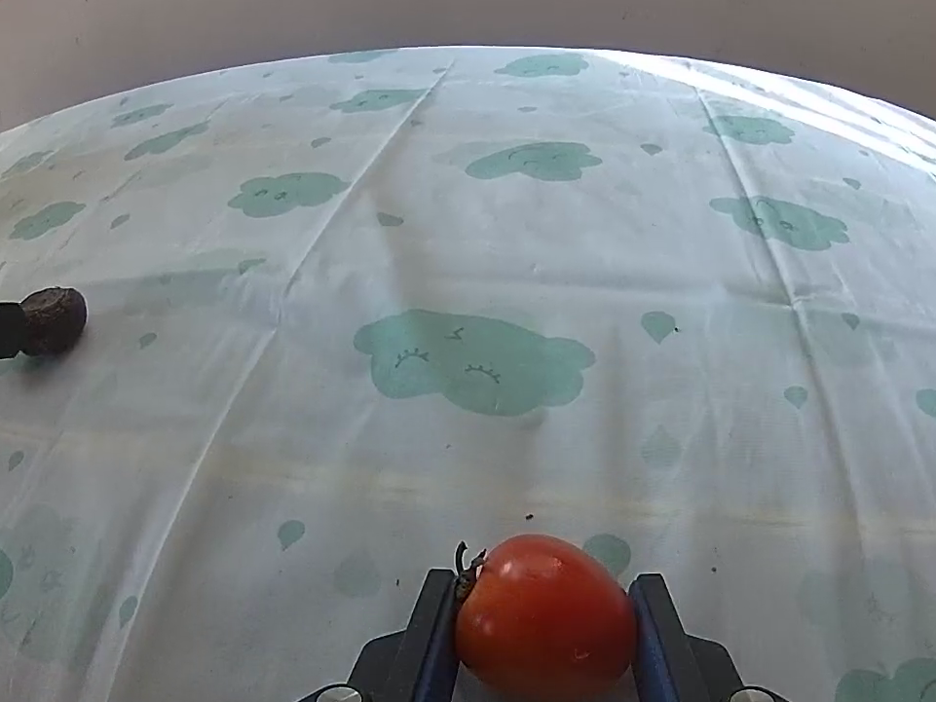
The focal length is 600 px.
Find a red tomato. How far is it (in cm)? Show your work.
Pixel: (547, 628)
Edges: (472, 587), (630, 664)
Size in pixels = √((630 - 472)² + (664 - 587)²) = 176 px
Real size ≈ 3.2 cm
Depth = focal length · real size / size in pixels = 600 · 3.2 / 176 = 10.9 cm
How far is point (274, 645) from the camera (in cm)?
11.9
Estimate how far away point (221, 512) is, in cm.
14.1
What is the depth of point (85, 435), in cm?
15.6
